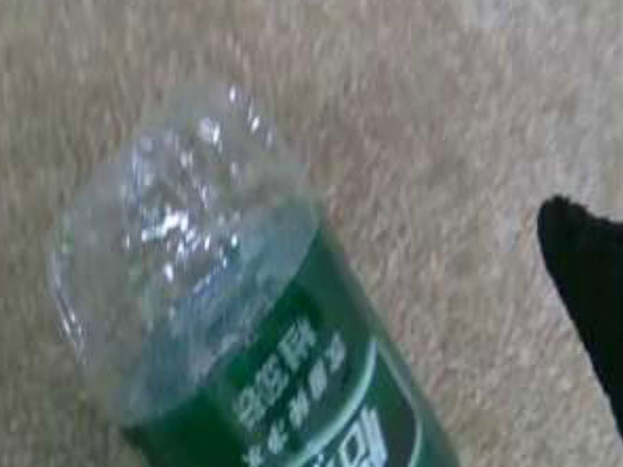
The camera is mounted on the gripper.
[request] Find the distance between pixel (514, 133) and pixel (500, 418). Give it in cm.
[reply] 7.3 cm
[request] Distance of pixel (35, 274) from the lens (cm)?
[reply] 17.5 cm
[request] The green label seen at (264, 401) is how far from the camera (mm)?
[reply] 135 mm
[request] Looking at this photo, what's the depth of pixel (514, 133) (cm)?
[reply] 24.7 cm
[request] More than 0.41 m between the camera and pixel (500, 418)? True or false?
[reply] False
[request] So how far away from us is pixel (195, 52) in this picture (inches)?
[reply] 7.8 in
